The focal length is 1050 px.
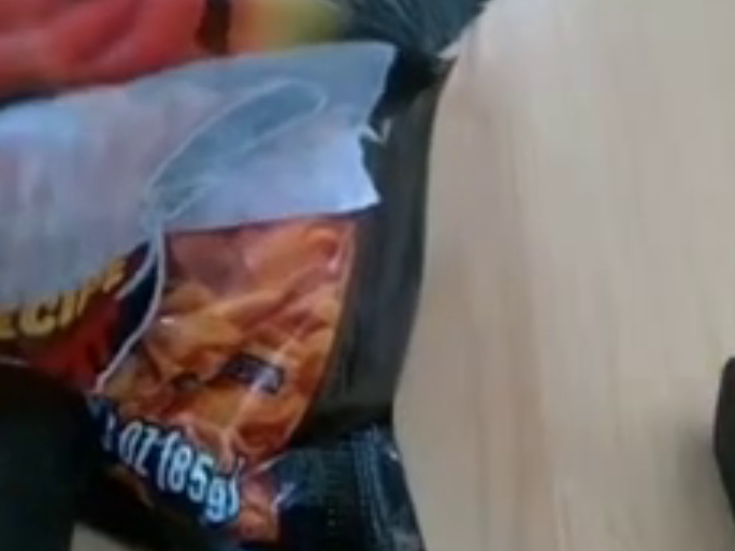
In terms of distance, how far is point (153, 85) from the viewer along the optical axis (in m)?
0.07

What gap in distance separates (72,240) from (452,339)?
0.152 feet

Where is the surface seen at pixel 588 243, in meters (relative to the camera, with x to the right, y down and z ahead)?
(0.025, -0.004, 0.121)

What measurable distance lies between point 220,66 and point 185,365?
1.01 inches

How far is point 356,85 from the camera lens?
0.08 metres

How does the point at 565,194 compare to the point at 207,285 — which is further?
the point at 565,194

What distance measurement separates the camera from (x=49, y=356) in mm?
85

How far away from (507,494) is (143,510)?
34mm

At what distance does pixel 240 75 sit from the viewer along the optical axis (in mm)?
76

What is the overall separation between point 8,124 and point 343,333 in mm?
32

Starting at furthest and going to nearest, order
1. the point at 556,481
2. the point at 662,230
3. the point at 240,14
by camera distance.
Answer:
the point at 662,230 → the point at 556,481 → the point at 240,14

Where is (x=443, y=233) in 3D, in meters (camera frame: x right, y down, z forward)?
(0.008, -0.005, 0.121)

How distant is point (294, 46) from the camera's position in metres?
0.08

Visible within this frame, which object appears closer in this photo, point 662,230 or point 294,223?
point 294,223

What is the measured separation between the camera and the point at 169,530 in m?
0.09

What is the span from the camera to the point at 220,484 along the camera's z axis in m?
0.09

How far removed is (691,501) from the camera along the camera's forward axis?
10.3cm

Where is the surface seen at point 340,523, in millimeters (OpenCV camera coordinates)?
(-3, 22, 91)

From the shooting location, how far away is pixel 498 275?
4.62 inches

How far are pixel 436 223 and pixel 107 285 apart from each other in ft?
0.16

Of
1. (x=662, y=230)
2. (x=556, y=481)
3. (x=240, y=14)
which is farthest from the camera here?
(x=662, y=230)

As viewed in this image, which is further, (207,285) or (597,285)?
(597,285)
